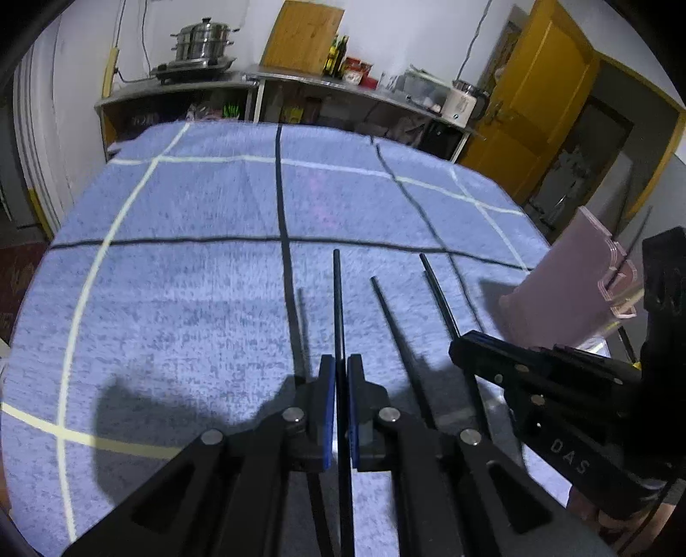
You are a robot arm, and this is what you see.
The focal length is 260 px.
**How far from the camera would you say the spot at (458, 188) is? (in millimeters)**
approximately 411 millimeters

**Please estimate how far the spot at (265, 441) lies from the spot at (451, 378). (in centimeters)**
approximately 15.2 centimeters

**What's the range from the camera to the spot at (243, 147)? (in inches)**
approximately 11.8 inches

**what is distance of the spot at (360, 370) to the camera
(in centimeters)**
approximately 10.6 centimeters

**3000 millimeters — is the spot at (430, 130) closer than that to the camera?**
yep

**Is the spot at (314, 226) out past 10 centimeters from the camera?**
yep

